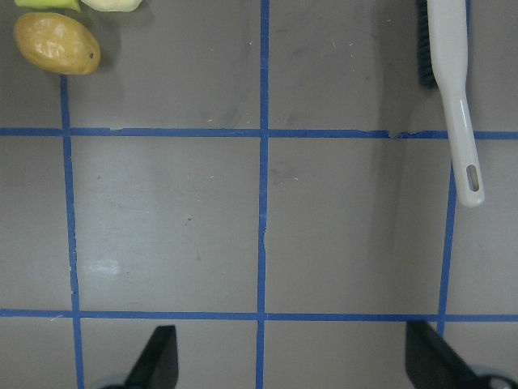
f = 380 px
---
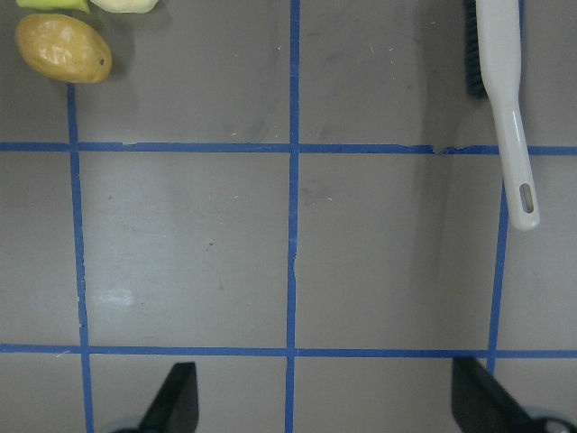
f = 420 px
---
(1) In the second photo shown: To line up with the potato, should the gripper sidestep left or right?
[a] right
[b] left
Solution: b
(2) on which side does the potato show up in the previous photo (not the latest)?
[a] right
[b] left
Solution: b
